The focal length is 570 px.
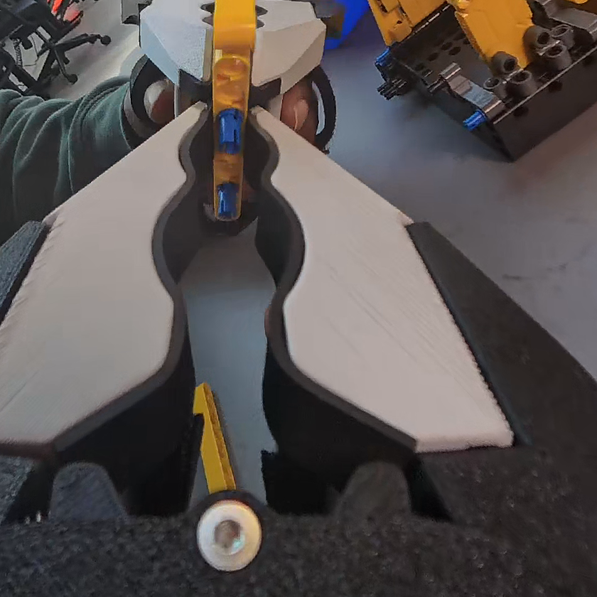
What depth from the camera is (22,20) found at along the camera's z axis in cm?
317.4

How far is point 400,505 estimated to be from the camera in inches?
2.57

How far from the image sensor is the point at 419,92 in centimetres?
30.6

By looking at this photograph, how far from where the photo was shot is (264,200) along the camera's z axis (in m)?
0.103

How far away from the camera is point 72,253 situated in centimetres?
8.5

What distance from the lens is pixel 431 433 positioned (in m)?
0.072

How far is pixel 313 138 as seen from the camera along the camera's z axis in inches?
8.81

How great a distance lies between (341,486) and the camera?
82mm

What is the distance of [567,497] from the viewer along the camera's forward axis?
6.8cm
